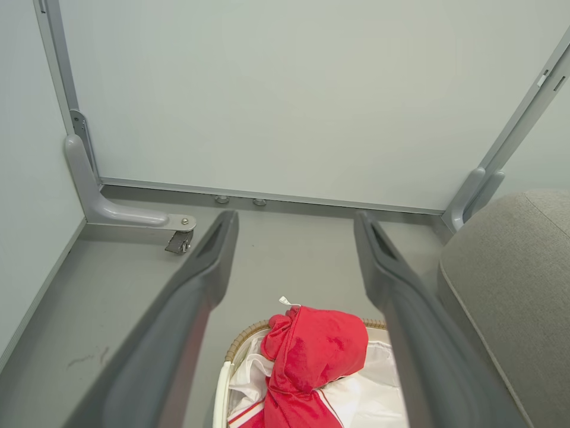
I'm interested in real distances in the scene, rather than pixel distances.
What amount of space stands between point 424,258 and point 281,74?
2.014ft

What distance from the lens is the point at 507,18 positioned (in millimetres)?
530

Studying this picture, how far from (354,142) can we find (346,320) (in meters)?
0.423

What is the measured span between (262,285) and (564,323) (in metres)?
0.505

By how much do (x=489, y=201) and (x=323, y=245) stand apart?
0.523 metres

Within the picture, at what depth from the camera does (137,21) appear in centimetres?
47.4

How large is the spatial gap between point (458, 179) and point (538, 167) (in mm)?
243

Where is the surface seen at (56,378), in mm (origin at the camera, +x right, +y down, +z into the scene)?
(-352, 255, 437)

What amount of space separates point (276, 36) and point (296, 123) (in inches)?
7.02

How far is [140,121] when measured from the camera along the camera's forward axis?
0.593 meters

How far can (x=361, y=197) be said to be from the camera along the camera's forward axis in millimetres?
799

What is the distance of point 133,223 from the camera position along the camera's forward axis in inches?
23.33

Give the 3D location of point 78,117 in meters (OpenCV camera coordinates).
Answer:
(-0.416, -0.195, 0.566)

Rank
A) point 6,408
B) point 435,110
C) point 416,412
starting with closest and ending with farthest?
point 416,412, point 6,408, point 435,110

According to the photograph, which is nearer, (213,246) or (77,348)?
(213,246)

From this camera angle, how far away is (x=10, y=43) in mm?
321

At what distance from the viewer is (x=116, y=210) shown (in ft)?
1.896

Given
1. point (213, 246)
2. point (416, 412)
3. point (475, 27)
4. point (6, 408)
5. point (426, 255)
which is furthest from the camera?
point (426, 255)

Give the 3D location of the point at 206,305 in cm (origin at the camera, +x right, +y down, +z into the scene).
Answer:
(-2.1, 2.4, 7.7)

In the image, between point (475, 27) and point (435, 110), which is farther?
point (435, 110)

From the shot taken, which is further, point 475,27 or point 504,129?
point 504,129

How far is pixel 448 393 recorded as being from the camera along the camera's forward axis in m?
0.054

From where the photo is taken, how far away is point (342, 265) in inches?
28.71
